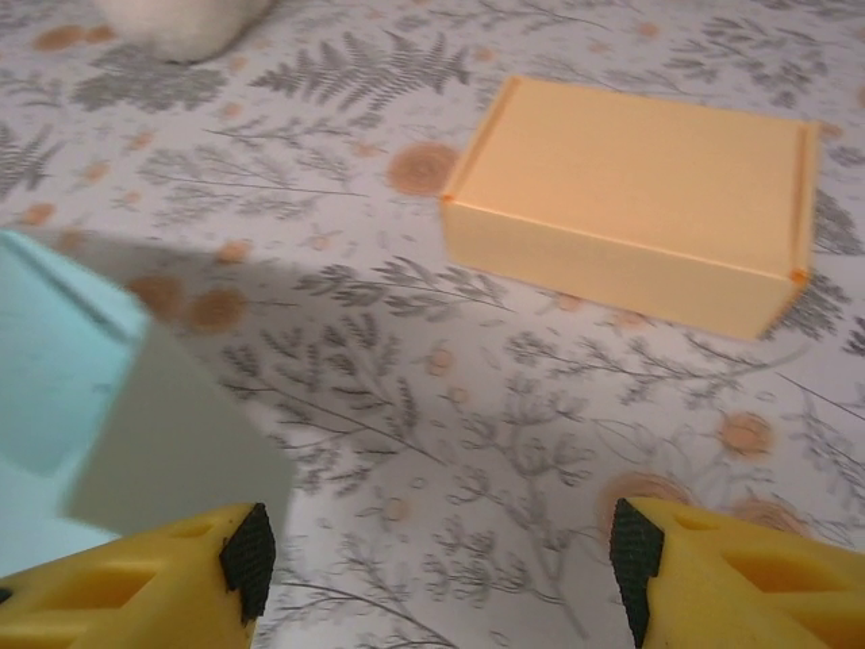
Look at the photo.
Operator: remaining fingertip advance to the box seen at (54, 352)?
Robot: Around 49 mm
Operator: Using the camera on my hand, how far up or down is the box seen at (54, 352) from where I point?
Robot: 9 mm up
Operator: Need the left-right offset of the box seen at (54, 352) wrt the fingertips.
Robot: 98 mm left
